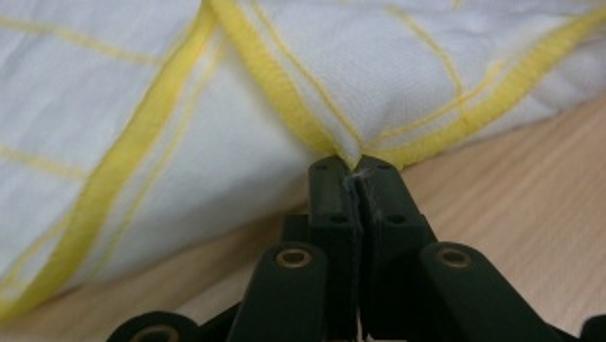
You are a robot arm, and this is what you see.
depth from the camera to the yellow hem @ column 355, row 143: 110 mm
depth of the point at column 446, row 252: 72 mm
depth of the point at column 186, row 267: 114 mm
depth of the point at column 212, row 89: 117 mm
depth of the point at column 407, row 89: 116 mm
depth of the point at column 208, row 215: 103 mm
